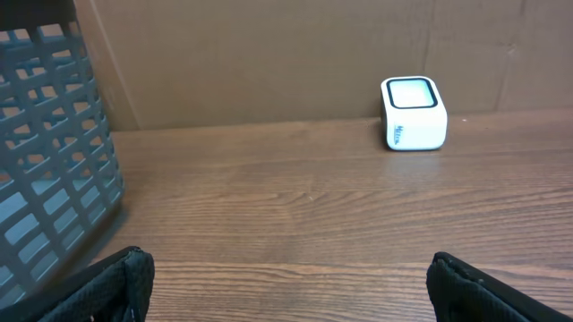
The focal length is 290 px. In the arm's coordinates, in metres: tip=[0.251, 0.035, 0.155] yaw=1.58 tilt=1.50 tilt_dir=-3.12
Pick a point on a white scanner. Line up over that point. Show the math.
White scanner: at (413, 113)
Where the gripper would land: below the image
Error right in the image ≈ 0.184 m
Error up in the image ≈ 0.359 m
Image right, in the arm's axes = (cos(yaw), sin(yaw)) = (cos(1.58), sin(1.58)) = (-0.009, 1.000)
Image up, in the arm's axes = (-sin(yaw), cos(yaw)) = (-1.000, -0.009)
Move = error right * image right + error up * image up = 0.184 * (-0.009, 1.000) + 0.359 * (-1.000, -0.009) = (-0.361, 0.181) m
New position = tip + move = (0.251, 0.035) + (-0.361, 0.181) = (-0.110, 0.216) m
Distance to move = sqrt((-0.361)^2 + 0.181^2) = 0.404 m
Lined up before moving (within 0.02 m)? 0.404 >= 0.02, so no
